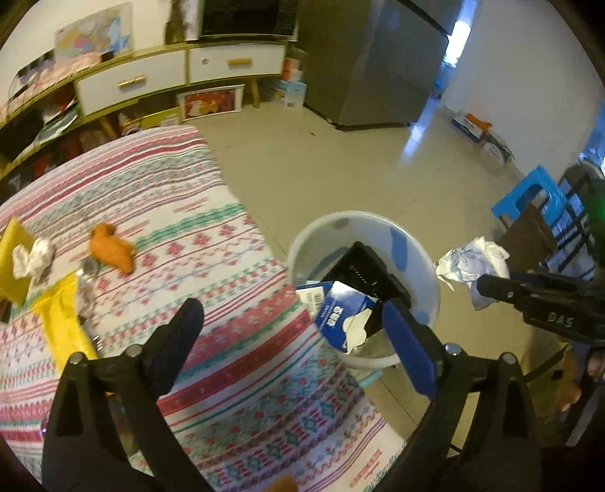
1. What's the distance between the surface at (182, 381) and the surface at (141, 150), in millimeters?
The distance is about 312 millimeters.
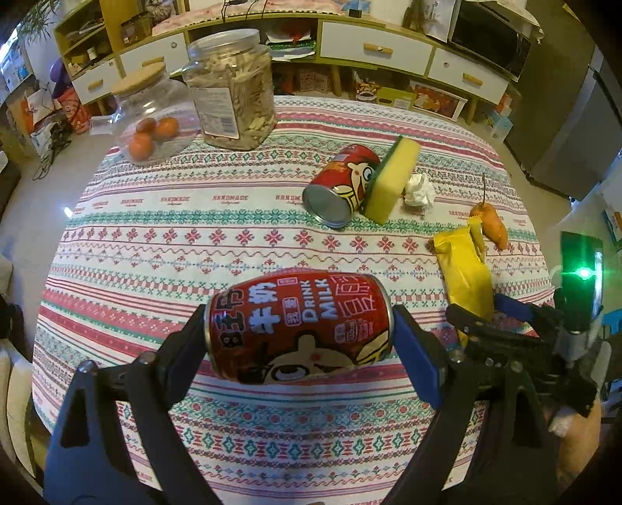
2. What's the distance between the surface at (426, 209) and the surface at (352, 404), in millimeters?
The distance is about 223 millimeters.
